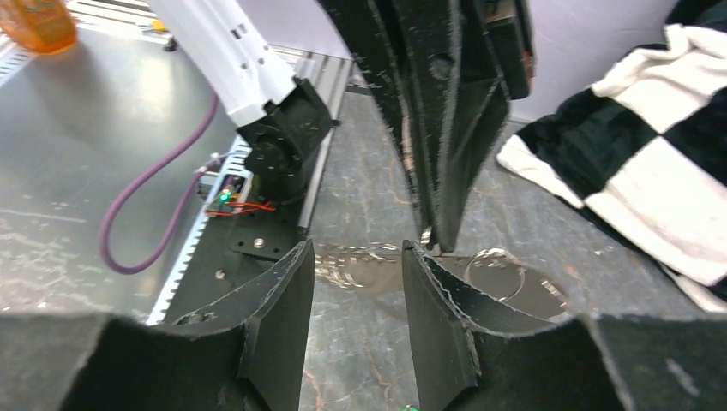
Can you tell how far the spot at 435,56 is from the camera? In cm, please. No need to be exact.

13

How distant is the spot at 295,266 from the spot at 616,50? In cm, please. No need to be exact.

69

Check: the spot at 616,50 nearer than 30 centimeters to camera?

No.

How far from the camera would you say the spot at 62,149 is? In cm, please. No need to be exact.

46

